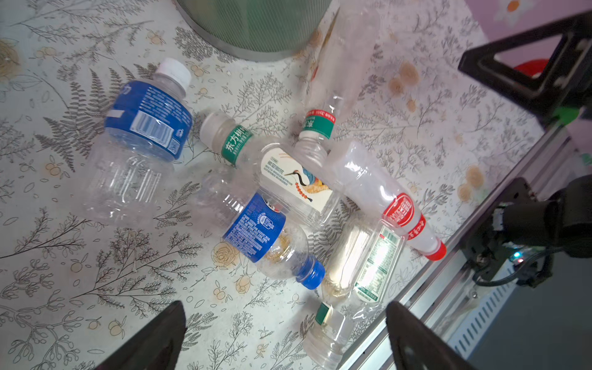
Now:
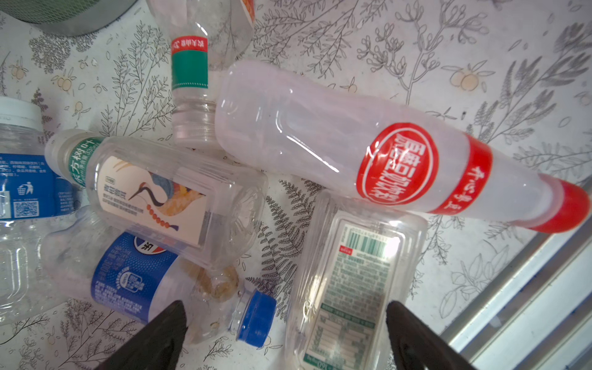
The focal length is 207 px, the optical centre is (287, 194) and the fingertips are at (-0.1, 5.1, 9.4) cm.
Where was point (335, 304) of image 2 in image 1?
[374, 260]
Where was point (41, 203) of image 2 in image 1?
[180, 148]
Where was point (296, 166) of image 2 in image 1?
[361, 195]
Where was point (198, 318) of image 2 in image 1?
[293, 256]
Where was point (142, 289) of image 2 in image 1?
[273, 229]
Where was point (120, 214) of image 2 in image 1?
[274, 181]
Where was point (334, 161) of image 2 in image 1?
[378, 199]
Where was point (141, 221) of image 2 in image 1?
[289, 189]
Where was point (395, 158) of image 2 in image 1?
[401, 206]
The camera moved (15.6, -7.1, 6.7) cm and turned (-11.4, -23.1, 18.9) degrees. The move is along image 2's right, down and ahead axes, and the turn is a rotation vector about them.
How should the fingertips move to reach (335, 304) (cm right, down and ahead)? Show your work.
Match in image 1: (374, 260)
Lens distortion: small
With the camera's turn undone = (374, 260) rotated by (11.4, 23.1, -18.9) degrees = (510, 174)
Parallax in x = 510 - 335 = 175 px
Pixels from centre = 510 - 287 = 223 px
Depth = (focal length * move right - pixels from centre * move ahead) / parallax = (207 * 15.6 - 223 * 6.7) / 175 = (3229.2 - 1494.1) / 175 = 1735.1 / 175 = 9.9 cm
Right of the camera ~ 2.3 cm
Down from the camera ~ 4.9 cm
From the fingertips = (right, down, depth) - fingertips = (2.3, 4.9, 9.9) - (-0.1, 5.1, 9.4) = (2.4, -0.2, 0.5) cm
Between the fingers? maybe
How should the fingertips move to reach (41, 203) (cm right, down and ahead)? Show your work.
Match in image 1: (180, 148)
Lens distortion: small
With the camera's turn undone = (180, 148) rotated by (11.4, 23.1, -18.9) degrees = (253, 133)
Parallax in x = 253 - 41 = 212 px
Pixels from centre = 253 - 287 = -34 px
Depth = (focal length * move right - pixels from centre * move ahead) / parallax = (207 * 15.6 - (-34) * 6.7) / 212 = (3229.2 - (-227.8)) / 212 = 3457 / 212 = 16.3 cm
Right of the camera = (x - centre x) * depth / focal length = (41 - 287) * 16.3 / 207 = -19.4 cm
Down from the camera = (y - centre y) * depth / focal length = (203 - 194) * 16.3 / 207 = 0.7 cm
From the fingertips = (right, down, depth) - fingertips = (-19.4, 0.7, 16.3) - (-0.1, 5.1, 9.4) = (-19.3, -4.4, 6.9) cm
Between the fingers? no
